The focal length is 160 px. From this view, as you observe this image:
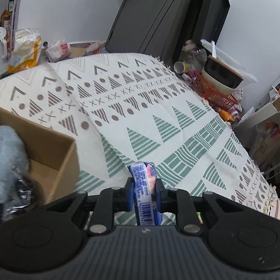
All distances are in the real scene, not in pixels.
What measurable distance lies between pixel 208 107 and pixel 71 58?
116.3 cm

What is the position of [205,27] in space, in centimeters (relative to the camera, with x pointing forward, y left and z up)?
(52.6, -27.8, 49.0)

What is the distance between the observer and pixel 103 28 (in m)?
1.224

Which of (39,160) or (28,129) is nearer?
(28,129)

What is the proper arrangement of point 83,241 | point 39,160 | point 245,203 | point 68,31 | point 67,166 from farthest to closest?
point 68,31
point 245,203
point 39,160
point 67,166
point 83,241

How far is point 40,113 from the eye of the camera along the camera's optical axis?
274mm

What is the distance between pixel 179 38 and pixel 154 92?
39.7 cm

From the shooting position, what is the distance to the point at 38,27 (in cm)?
78.5

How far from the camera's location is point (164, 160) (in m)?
0.324

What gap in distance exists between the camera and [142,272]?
0.037 meters

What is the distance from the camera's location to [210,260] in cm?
3.9

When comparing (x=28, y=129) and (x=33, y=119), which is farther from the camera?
(x=33, y=119)

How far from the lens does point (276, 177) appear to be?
2.478ft

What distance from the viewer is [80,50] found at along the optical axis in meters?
1.169

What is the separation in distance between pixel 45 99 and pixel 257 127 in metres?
0.958

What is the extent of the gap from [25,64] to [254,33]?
1.467 metres

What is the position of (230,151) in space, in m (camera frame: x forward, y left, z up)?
(0.425, -0.270, -0.033)
